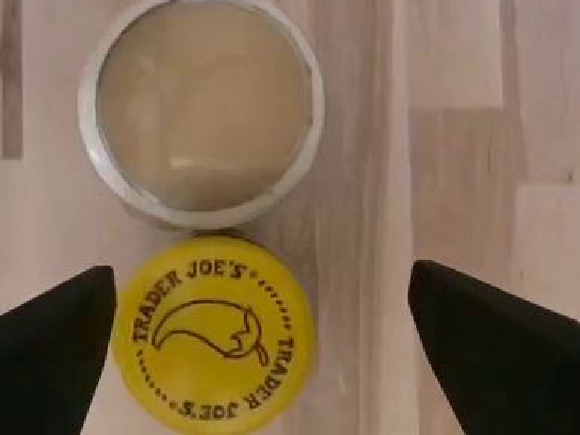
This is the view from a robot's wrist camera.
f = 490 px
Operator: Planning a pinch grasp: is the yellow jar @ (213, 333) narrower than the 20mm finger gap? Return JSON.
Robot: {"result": false}
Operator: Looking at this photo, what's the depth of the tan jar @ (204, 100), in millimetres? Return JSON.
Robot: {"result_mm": 115}
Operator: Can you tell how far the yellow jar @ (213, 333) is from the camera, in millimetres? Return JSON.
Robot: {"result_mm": 112}
